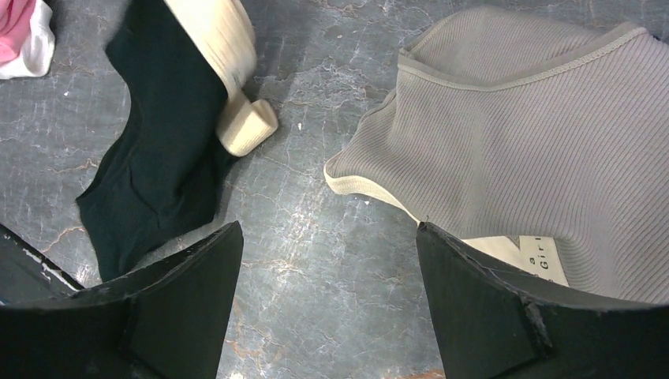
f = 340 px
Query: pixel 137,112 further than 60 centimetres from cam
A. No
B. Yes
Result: A.
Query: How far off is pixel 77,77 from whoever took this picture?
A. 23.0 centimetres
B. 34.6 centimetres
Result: B.
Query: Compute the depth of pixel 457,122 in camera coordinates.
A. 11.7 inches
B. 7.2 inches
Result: B.
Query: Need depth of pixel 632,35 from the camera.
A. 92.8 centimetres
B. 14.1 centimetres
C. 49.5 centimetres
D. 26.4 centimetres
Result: B.
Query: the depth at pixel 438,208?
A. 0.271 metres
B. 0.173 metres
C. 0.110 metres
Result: B.
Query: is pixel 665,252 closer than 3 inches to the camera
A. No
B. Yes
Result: A.
